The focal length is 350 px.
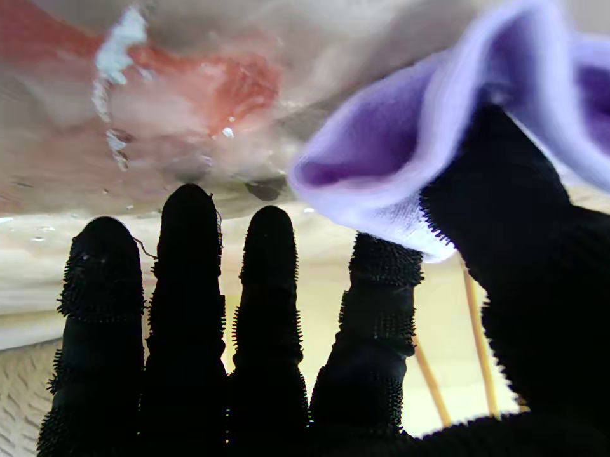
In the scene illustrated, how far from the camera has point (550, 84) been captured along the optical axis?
0.068 metres

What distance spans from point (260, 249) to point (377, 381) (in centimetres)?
5.4

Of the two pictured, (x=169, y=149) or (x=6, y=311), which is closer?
(x=169, y=149)

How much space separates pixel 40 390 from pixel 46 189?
1.472 feet

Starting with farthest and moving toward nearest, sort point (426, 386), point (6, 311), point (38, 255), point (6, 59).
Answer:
point (426, 386), point (6, 311), point (38, 255), point (6, 59)

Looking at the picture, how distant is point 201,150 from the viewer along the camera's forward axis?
3.24 inches

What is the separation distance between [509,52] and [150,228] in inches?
4.91

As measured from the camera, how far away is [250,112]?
0.070m

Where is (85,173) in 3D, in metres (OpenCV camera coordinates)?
(-0.057, -0.014, 0.084)

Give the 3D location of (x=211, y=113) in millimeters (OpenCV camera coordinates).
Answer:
(-19, -23, 69)

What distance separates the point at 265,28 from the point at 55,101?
4.0 cm

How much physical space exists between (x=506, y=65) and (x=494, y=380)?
0.487 m

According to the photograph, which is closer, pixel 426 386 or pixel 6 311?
pixel 6 311

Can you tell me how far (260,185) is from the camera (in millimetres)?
112

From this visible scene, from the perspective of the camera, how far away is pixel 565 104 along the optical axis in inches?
2.78

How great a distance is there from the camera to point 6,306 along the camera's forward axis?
321 mm

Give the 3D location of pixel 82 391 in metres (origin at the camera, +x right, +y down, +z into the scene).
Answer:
(-0.054, 0.040, 0.078)

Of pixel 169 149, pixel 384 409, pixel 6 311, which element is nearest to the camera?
pixel 169 149

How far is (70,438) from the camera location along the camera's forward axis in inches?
2.96

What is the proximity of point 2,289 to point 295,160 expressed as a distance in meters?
0.263

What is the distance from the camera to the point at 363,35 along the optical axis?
56 mm

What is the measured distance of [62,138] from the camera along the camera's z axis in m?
0.068

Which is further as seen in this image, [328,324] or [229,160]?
[328,324]
